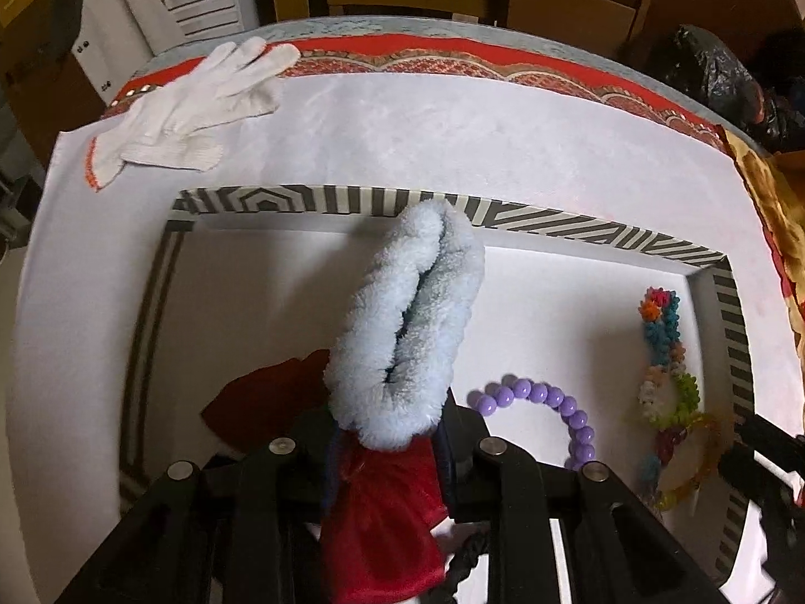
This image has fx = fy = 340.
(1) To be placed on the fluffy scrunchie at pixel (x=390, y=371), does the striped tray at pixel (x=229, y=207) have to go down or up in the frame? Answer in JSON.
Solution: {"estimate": "down"}
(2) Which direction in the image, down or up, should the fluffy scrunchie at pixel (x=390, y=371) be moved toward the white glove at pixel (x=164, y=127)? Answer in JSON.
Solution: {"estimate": "up"}
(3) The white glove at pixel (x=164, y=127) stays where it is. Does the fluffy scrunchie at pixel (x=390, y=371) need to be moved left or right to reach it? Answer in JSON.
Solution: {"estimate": "left"}
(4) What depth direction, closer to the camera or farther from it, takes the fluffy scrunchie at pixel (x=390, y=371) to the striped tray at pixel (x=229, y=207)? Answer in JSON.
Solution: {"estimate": "farther"}
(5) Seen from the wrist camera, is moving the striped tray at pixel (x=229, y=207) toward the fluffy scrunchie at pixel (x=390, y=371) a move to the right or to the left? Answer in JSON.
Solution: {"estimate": "right"}
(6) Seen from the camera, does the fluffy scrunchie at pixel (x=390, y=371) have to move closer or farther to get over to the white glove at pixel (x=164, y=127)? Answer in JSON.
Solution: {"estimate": "farther"}
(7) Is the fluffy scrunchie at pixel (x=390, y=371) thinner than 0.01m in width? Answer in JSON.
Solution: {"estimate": false}
